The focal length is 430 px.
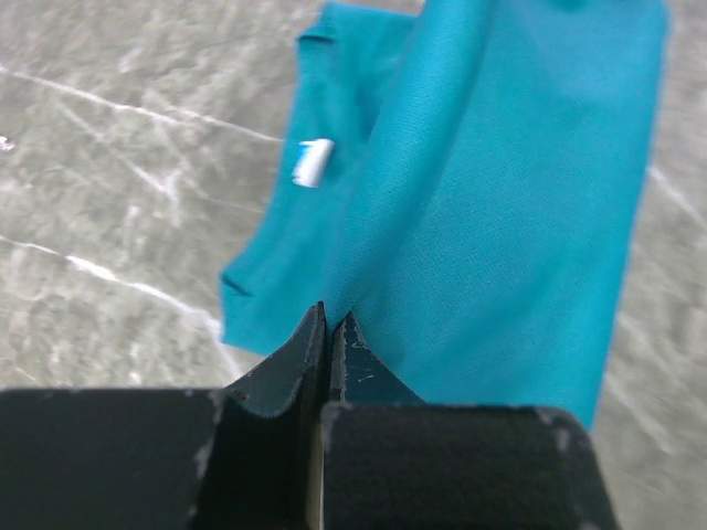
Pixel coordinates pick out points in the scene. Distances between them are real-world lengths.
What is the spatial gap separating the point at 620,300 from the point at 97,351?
0.949 feet

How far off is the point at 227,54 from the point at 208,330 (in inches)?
6.72

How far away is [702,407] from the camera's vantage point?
0.225m

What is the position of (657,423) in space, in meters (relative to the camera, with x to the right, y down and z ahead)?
(0.160, 0.081, 0.224)

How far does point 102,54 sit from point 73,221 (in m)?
0.110

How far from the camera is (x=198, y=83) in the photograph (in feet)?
0.870

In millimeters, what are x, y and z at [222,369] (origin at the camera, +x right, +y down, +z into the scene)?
(-70, 55, 234)

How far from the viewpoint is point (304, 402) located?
2.99 inches

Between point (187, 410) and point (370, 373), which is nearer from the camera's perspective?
point (187, 410)

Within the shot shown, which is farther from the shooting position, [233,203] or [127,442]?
[233,203]

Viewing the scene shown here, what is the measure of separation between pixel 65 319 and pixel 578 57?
0.306m

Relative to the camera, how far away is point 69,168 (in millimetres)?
257

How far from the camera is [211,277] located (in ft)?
0.797

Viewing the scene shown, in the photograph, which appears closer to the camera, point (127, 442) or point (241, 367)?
point (127, 442)

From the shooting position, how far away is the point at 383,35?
262mm

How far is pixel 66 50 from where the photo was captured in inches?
10.69

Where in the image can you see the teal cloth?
(497,199)

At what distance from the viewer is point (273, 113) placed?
0.260 meters
